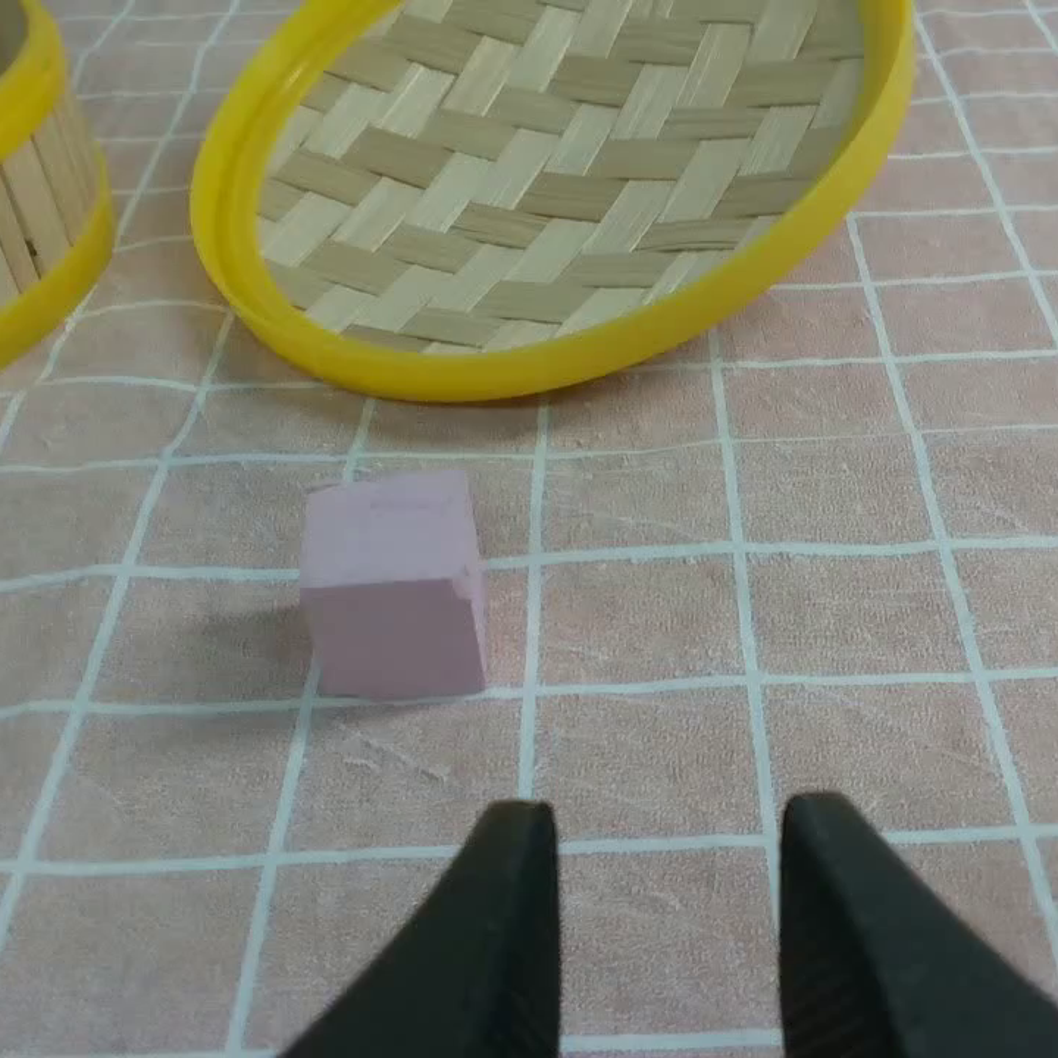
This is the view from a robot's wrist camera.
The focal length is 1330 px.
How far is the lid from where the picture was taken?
41.2 cm
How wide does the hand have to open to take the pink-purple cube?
3.7 cm
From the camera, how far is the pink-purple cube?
26.1 cm
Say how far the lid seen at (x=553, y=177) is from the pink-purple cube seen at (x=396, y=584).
19.6 cm
